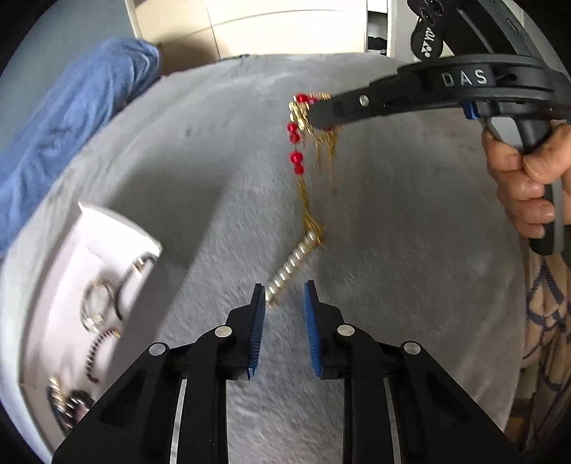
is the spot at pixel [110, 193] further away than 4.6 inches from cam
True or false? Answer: true
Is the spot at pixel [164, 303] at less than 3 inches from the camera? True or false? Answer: false
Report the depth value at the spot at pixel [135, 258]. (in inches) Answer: 6.3 inches
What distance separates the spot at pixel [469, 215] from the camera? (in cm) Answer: 13.9 centimetres
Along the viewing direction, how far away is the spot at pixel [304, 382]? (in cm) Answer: 10.1 centimetres
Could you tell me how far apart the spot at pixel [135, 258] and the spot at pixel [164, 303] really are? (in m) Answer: 0.058 metres
